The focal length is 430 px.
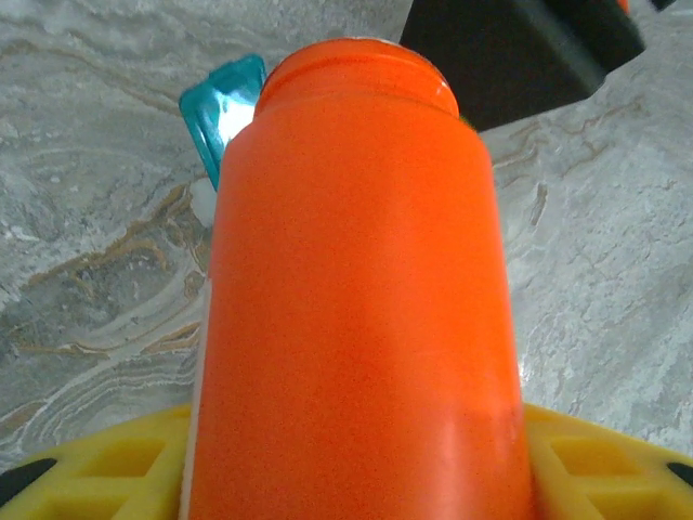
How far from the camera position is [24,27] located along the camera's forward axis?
0.159 metres

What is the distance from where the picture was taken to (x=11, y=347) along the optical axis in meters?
0.132

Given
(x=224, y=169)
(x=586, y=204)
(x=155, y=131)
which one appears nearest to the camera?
(x=224, y=169)

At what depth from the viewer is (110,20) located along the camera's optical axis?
0.170m

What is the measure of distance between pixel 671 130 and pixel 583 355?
15.6cm

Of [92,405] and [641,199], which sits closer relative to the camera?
[92,405]

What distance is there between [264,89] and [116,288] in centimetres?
10.0

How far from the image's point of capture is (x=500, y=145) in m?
0.207

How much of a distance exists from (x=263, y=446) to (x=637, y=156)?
0.849 feet

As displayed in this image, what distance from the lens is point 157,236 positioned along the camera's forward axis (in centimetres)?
15.3

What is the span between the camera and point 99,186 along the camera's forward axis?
0.498 ft

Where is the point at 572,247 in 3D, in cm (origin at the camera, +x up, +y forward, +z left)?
(0.6, 20.3, -10.6)

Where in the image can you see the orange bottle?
[357,304]

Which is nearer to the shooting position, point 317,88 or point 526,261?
point 317,88

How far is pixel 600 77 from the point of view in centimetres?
11.3

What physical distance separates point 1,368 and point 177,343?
0.051 meters

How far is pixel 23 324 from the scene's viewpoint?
13.5 centimetres

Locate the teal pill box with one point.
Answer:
[222, 108]

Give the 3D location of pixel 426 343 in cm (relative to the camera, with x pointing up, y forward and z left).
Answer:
(-1.1, 5.7, -1.0)
